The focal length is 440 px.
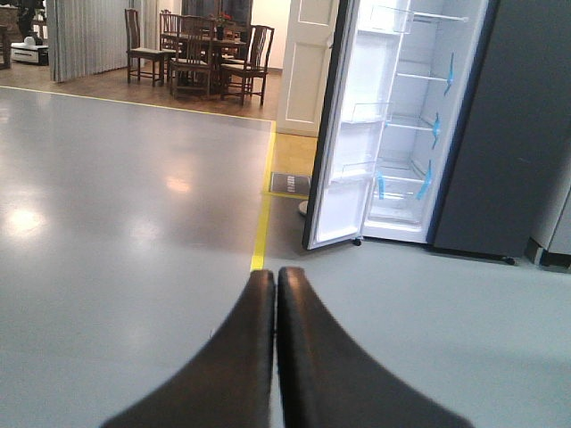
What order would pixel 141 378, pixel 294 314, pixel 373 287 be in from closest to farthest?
1. pixel 294 314
2. pixel 141 378
3. pixel 373 287

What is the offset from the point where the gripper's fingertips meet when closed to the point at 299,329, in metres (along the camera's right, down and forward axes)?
(0.004, -0.004, -0.035)

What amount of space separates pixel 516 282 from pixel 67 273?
201.3 centimetres

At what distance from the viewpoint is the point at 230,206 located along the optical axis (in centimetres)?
259.8

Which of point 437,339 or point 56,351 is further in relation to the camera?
point 437,339

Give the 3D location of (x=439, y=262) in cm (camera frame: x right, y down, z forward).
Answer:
(82.1, 34.6, 221.9)

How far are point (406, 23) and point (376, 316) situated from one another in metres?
1.228

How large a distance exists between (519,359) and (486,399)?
29.2 cm

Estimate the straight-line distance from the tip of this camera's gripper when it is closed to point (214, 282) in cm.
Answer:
176.0

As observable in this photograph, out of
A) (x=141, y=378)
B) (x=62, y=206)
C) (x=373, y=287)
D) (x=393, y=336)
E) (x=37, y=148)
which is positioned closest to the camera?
(x=141, y=378)

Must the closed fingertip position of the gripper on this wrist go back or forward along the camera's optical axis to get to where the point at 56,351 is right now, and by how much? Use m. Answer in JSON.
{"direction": "forward", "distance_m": 1.250}

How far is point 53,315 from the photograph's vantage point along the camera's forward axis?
152.6 centimetres

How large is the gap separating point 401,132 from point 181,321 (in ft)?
5.589

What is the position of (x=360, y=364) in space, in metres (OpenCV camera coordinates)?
(0.014, 0.029, 0.075)

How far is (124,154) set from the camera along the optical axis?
329.9cm

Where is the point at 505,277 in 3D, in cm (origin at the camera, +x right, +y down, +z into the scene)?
(111.4, 40.8, 215.4)

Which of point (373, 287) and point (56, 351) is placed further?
point (373, 287)

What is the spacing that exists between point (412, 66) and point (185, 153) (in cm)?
183.5

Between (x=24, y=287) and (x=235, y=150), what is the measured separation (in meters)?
2.312

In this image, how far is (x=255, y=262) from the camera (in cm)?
201.9

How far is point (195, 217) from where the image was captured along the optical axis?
240.8 cm

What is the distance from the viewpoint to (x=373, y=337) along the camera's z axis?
1.606 metres

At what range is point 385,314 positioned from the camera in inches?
68.92

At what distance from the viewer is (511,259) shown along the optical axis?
7.700ft

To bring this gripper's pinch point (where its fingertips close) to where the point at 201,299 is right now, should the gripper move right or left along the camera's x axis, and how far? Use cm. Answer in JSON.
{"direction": "left", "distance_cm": 28.5}

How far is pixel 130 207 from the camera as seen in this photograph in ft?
7.976
